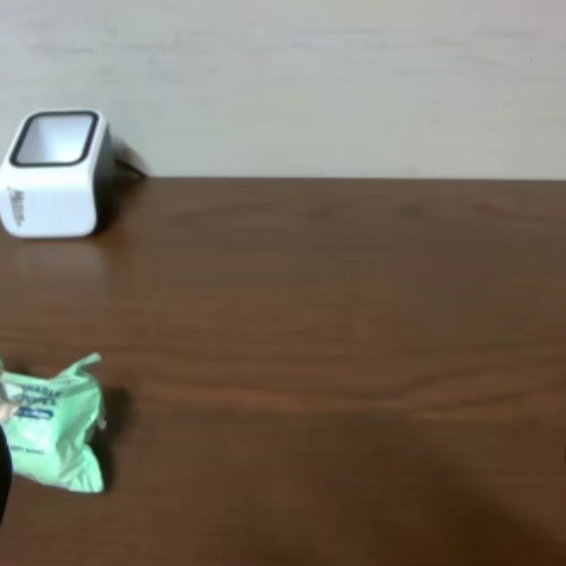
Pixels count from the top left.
Is the separation between the scanner and the tool tip below 9.3 inches?
Nope

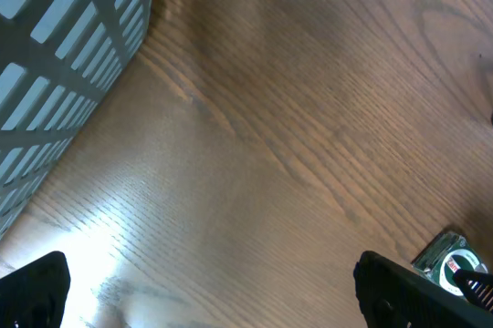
Is the separation between the packet located at column 449, row 262 and the tool tip below 30 inches?
Yep

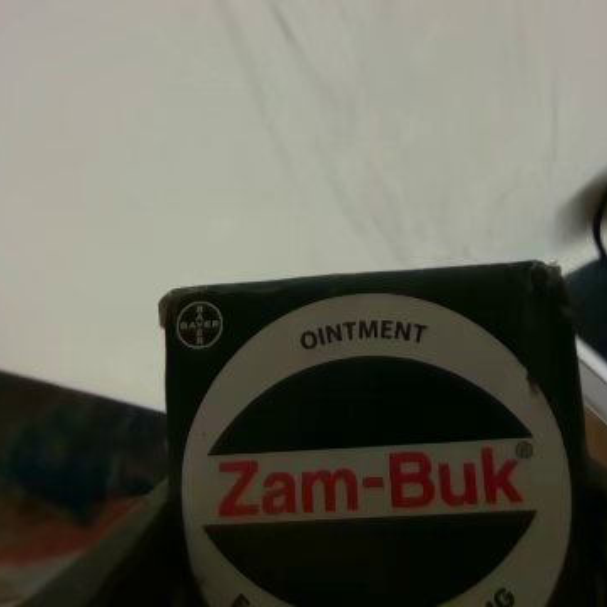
Is the separation between the small black cardboard box located at column 370, row 456 and the tool tip below 2 inches?
Yep

